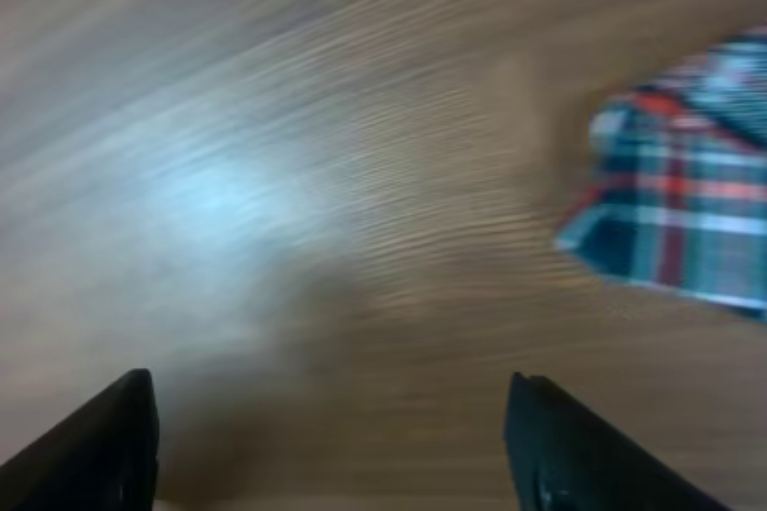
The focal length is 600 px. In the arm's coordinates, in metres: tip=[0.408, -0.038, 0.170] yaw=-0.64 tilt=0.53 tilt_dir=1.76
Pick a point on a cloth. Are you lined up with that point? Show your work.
Cloth: at (762, 208)
Spot straight below the gripper: (514, 232)
Gap right in the picture: about 0.084 m
Gap up in the picture: about 0.018 m
Picture right, in the arm's axes = (cos(yaw), sin(yaw)) = (cos(-0.64), sin(-0.64)) = (0.802, -0.597)
Picture up, in the arm's axes = (-sin(yaw), cos(yaw)) = (0.597, 0.802)
Move = gap right * picture right + gap up * picture up = 0.084 * (0.802, -0.597) + 0.018 * (0.597, 0.802) = (0.078, -0.036) m
Target = tip + move = (0.408, -0.038) + (0.078, -0.036) = (0.486, -0.074) m
Length of the move = sqrt(0.078^2 + (-0.036)^2) = 0.086 m
Lined up (within 0.02 m)? 0.086 >= 0.02, so no
